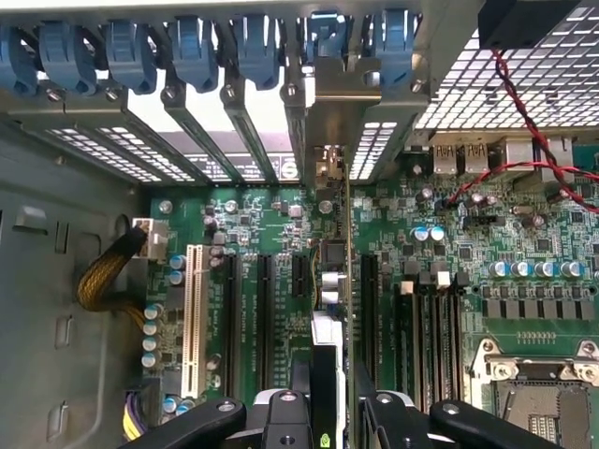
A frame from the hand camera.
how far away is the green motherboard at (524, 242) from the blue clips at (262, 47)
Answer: Roughly 19.4 cm
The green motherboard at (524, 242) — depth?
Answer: Roughly 21.9 cm
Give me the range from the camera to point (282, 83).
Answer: Roughly 12.1 cm
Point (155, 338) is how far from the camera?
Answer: Roughly 21.9 cm
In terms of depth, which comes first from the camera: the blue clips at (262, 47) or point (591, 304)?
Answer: The blue clips at (262, 47)
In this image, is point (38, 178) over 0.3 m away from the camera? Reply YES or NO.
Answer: NO
